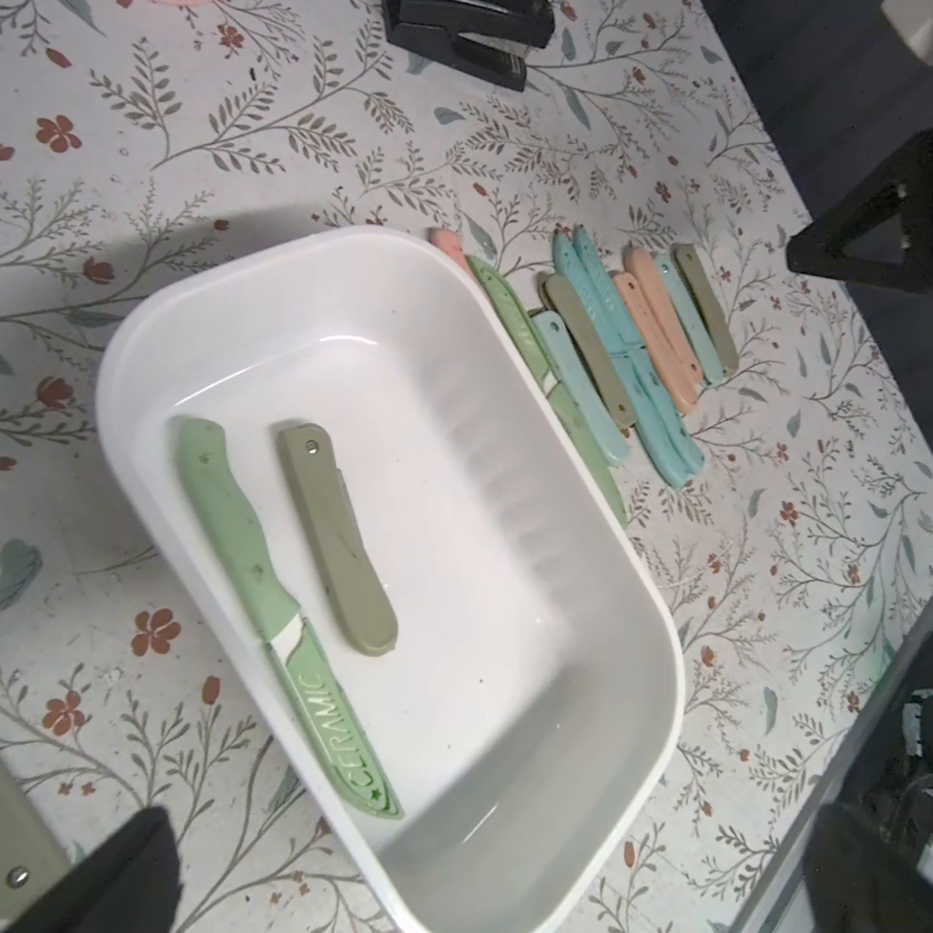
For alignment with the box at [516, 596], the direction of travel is right.
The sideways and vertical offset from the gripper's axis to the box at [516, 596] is 1.4 centimetres right and 11.2 centimetres down.
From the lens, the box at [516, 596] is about 32.8 centimetres away.
